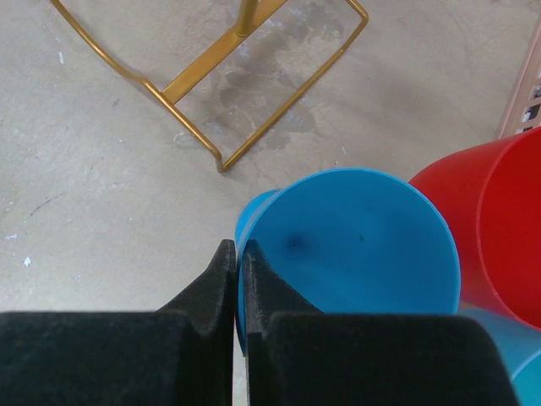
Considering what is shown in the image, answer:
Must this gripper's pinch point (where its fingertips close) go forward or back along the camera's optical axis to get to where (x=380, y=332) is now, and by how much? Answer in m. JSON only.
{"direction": "back", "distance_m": 0.115}

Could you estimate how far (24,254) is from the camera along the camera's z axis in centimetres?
25.8

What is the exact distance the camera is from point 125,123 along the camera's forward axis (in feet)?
0.909

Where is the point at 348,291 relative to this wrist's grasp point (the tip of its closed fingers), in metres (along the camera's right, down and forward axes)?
(0.048, 0.023, 0.021)

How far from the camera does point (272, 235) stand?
0.168m

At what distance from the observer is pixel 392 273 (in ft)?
0.505

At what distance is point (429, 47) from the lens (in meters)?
0.332

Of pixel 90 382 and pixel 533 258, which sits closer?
pixel 90 382

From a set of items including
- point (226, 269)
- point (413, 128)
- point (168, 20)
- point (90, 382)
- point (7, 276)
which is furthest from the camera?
point (413, 128)

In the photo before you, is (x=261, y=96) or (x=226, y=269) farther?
(x=261, y=96)

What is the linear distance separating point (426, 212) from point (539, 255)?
9.3cm

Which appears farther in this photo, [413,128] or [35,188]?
[413,128]

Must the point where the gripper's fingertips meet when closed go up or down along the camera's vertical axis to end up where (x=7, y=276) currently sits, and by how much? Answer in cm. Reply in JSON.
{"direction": "down", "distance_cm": 3.6}

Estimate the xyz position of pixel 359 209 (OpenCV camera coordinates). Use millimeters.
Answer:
(36, 3, 152)

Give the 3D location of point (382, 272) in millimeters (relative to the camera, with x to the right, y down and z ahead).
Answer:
(47, 30, 158)

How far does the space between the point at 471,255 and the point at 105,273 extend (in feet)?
0.786

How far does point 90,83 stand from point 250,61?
127mm

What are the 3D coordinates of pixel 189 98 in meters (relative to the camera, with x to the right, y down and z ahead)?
(-0.064, -0.083, 0.288)

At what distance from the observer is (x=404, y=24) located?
32.8 cm

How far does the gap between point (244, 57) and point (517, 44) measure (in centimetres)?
25.2

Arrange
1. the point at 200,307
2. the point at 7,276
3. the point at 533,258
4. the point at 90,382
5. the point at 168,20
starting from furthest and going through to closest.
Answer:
the point at 168,20 → the point at 7,276 → the point at 533,258 → the point at 200,307 → the point at 90,382

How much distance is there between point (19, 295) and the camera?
0.256m

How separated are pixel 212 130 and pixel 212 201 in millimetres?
56

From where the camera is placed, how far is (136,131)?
0.278 metres

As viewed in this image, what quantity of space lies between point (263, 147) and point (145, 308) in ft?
0.512

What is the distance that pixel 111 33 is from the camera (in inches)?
10.95

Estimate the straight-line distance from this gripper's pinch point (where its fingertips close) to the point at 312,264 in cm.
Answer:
4.8
